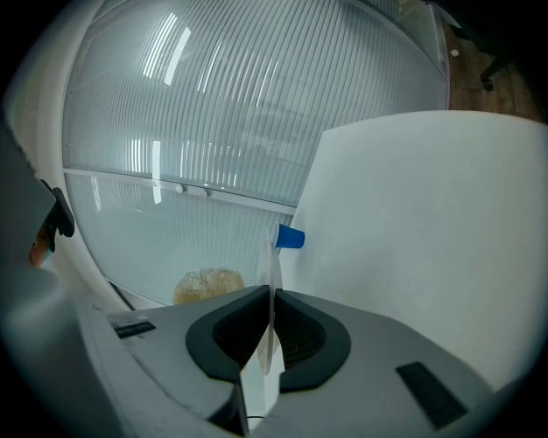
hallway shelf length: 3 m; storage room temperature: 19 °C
How far away does pixel (234, 209) sit from the point where this was shot?
=> 49.8 cm
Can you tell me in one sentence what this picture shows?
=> A gripper with black fingertips is held near a white table with a small blue object at its edge, beside a ribbed translucent panel.
Give me the depth of pixel (361, 195).
=> 17.4 cm
Which of the two, the blue cup at pixel (290, 238) or pixel (284, 191), is further from the camera?
=> pixel (284, 191)
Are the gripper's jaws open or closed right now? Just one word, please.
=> Closed
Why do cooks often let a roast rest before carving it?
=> Resting helps the meat keep its juices when it is cut.
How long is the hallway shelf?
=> 3 m long
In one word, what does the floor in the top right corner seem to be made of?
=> Wood
